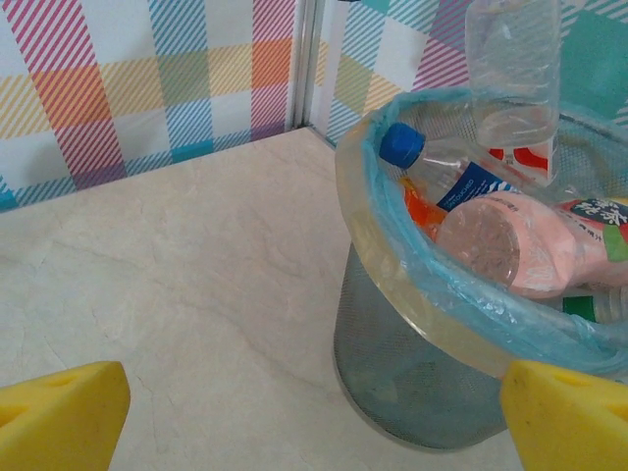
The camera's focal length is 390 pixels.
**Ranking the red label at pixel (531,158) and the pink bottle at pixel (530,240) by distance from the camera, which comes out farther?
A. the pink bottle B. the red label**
B

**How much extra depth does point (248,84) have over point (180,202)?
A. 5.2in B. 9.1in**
A

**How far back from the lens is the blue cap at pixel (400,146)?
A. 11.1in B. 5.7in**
A

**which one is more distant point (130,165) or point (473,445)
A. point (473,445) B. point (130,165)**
B

